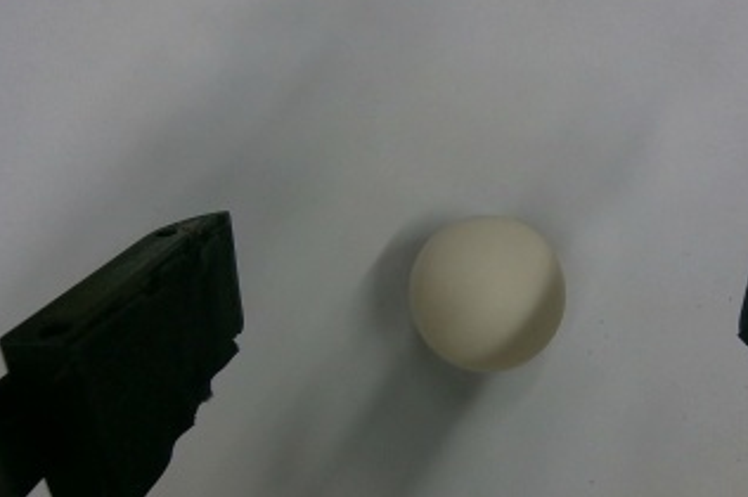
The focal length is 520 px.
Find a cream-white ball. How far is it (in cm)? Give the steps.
Position in the image: (486, 292)
Opposite edges: (410, 294), (564, 294)
Apparent span = 564 - 410 = 154 px
True span: about 3.7 cm
Distance from the camera = focal length * true span / apparent span = 520 * 3.7 / 154 = 12.5 cm
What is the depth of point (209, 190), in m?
0.153
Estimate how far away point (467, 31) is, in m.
0.163
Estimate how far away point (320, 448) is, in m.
0.145
